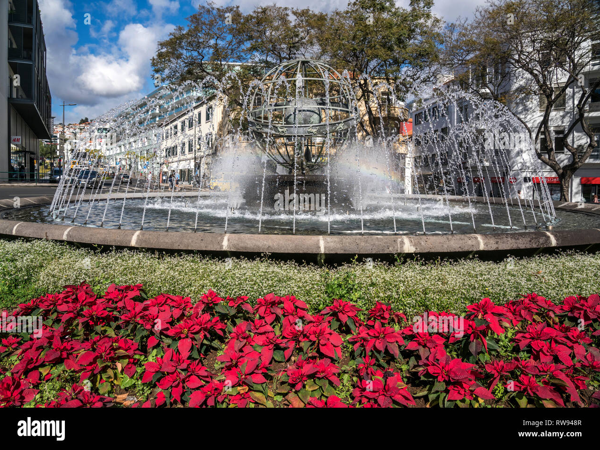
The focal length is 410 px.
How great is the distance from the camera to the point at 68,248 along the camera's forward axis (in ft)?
17.9

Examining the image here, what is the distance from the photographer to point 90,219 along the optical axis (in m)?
8.50

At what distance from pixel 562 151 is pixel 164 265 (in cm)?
3506

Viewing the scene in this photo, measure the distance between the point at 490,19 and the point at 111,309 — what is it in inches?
956

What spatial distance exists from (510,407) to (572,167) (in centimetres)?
2433

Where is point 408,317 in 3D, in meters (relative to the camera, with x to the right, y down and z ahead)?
(1.03, 0.88, 3.89)

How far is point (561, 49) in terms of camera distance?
19.9 metres

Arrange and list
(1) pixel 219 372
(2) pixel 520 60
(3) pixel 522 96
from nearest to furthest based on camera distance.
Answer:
(1) pixel 219 372
(2) pixel 520 60
(3) pixel 522 96

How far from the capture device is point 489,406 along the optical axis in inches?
104

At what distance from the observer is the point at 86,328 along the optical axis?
3350 millimetres

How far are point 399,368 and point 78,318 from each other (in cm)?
260

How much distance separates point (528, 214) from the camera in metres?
11.1

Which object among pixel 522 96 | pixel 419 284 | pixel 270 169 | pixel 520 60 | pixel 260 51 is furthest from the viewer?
pixel 522 96

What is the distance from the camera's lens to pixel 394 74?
2415 centimetres

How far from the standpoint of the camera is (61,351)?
2842 millimetres

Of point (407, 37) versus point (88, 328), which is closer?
point (88, 328)

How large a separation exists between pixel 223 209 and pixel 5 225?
546 centimetres

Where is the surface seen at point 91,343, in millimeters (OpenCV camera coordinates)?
(-1532, 867, 3002)

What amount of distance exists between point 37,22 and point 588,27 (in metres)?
41.1

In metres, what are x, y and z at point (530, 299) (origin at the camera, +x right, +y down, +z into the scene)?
(2.13, 0.69, 3.77)

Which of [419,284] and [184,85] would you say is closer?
[419,284]

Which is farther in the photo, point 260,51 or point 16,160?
point 16,160

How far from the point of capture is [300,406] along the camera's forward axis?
2504 mm
